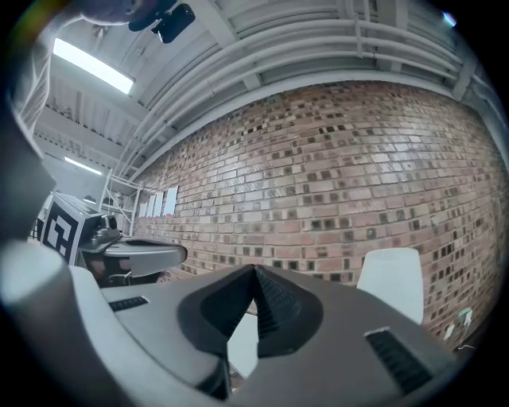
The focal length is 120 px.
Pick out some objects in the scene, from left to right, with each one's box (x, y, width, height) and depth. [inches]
- white paper sheet: [138, 203, 9, 14], 54.8 in
- white paper sheet: [146, 195, 9, 22], 48.7 in
- white paper sheet: [153, 192, 11, 25], 44.5 in
- white paper sheet: [163, 185, 15, 31], 40.0 in

